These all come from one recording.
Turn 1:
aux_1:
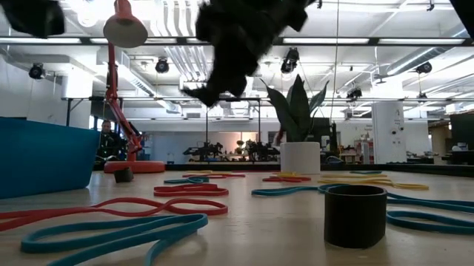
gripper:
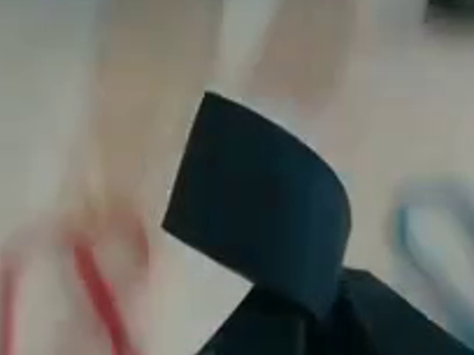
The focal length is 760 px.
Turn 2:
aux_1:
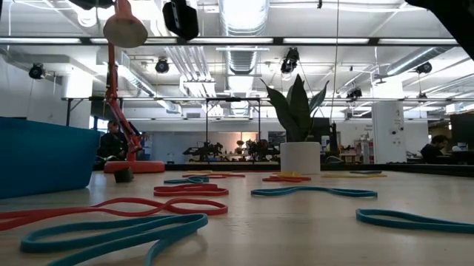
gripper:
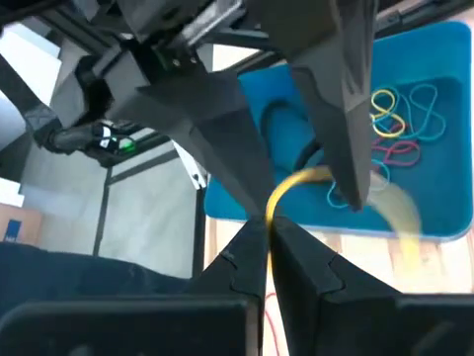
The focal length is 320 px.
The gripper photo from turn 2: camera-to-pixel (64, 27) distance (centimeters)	35
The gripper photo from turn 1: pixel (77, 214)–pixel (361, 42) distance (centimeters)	11
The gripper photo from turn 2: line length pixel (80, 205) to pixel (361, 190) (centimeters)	269
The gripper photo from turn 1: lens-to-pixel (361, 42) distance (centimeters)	25
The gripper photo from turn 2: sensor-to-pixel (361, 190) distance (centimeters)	10
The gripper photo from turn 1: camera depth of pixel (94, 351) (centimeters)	23
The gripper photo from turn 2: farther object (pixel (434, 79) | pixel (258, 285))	pixel (434, 79)
